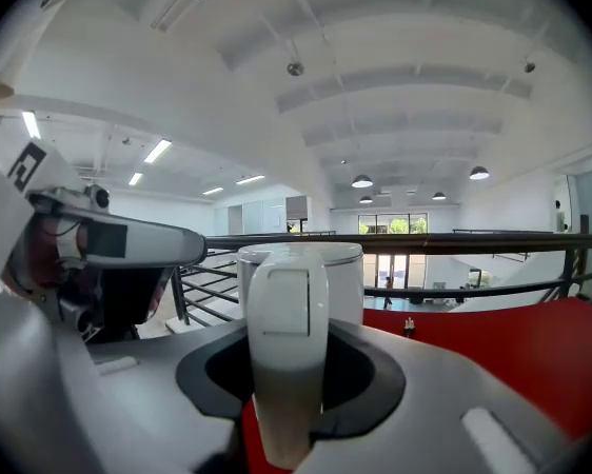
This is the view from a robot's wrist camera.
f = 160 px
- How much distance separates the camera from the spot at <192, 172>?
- Estimated at 535.7 centimetres.
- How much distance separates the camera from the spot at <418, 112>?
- Estimated at 238.6 centimetres.
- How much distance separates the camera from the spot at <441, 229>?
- Estimated at 501.2 centimetres.
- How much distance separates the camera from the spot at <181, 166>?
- Estimated at 478.9 centimetres.
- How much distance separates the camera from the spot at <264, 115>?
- Estimated at 249.3 centimetres.
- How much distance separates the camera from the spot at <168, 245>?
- Estimated at 8.3 centimetres.
